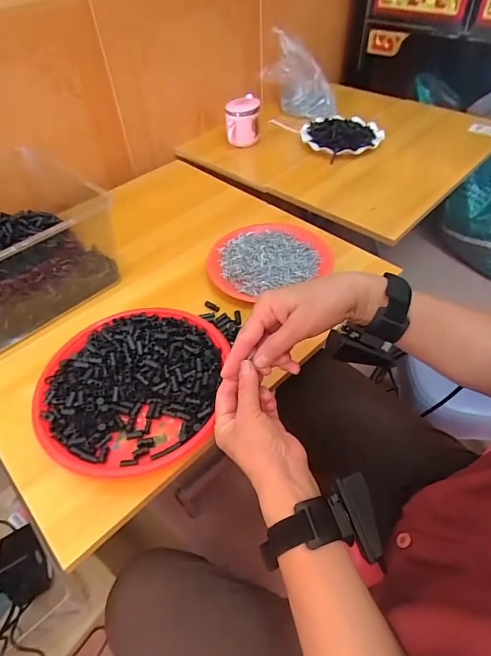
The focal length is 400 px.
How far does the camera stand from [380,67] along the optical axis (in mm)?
1189

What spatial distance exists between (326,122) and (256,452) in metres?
0.83

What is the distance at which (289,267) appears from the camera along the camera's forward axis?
0.63 meters

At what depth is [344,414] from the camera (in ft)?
1.77

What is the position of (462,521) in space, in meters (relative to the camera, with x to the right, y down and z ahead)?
(0.173, 0.154, 0.316)

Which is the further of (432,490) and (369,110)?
(369,110)

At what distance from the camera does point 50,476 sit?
43.3 centimetres

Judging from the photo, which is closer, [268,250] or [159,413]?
[159,413]

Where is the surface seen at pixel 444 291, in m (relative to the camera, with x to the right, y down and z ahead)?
(0.674, -0.125, 1.343)

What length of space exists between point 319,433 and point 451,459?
0.16 meters

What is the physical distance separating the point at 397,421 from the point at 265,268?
295 mm

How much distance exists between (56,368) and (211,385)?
20.5cm

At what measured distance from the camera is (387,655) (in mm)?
274

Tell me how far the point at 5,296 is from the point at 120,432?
0.888 feet

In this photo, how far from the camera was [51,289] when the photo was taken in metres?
0.58

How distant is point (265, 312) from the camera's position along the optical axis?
0.37m

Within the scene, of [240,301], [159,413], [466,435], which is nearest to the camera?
[159,413]

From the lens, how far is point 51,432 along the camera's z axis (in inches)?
17.68

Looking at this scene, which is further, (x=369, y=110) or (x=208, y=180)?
(x=369, y=110)

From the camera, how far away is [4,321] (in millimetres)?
535

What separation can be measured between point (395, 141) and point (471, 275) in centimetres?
60.4

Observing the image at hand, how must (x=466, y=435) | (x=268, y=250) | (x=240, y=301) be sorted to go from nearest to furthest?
(x=240, y=301) < (x=268, y=250) < (x=466, y=435)

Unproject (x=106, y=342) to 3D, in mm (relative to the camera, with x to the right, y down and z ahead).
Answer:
(-182, 19, 517)
